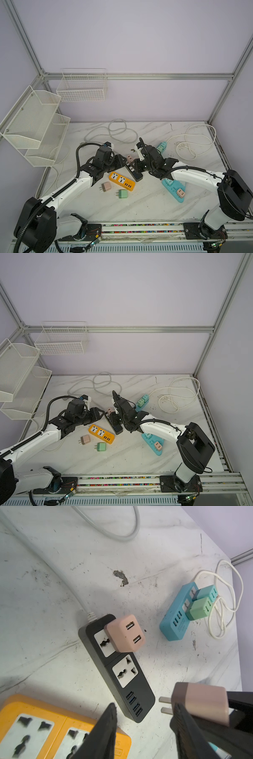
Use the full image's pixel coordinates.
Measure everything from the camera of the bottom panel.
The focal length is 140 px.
I need to know if the surface at column 100, row 670 is closer than 13 centimeters to the camera. Answer in JSON.
Answer:
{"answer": false}
How far back from the lens is the pink plug at column 201, row 702 in centimetres? Answer in JSON.
Answer:
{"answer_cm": 10.8}
Of the surface at column 194, row 650 and the black power strip at column 124, row 672, which sits deeper in the scene? Answer in JSON.
Answer:
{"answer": "surface at column 194, row 650"}
quick check: the surface at column 55, row 523 or the surface at column 135, row 648 closer to cam? Answer in JSON.
Answer:
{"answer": "surface at column 135, row 648"}
Which one is more distant from the lens: the surface at column 11, row 549 or the surface at column 201, row 600? Answer in JSON.
Answer:
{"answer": "surface at column 201, row 600"}
Quick one: depth of the surface at column 227, row 650 in centimetres? Answer in JSON.
Answer:
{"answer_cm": 48.7}
Report the point-to-point distance between the black power strip at column 124, row 672 and the pink plug at column 201, row 702. In centimetres, please. Answer in JSON.
Answer:
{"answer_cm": 12.8}
